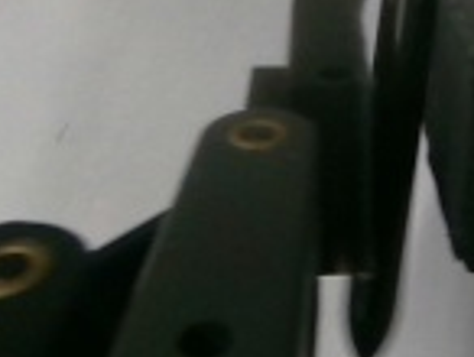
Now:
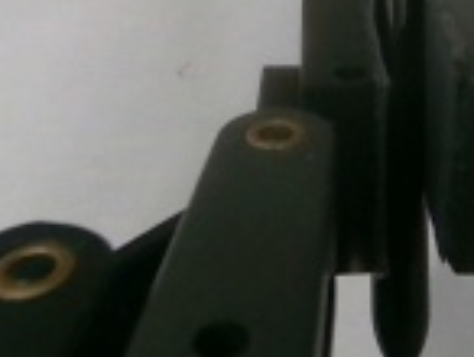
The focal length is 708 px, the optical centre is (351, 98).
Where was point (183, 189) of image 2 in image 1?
hidden
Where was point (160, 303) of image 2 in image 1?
on the gripper
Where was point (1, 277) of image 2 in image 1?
on the gripper
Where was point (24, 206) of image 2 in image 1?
out of view
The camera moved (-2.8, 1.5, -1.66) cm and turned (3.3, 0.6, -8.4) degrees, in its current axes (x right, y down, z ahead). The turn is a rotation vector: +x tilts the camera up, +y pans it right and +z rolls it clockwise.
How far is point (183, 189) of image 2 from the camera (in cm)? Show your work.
In image 1: hidden, so can't triangulate
Estimated depth ≈ 16.9 cm
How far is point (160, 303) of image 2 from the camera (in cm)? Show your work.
In image 1: it moves with the camera, so can't triangulate
Estimated depth ≈ 5.8 cm
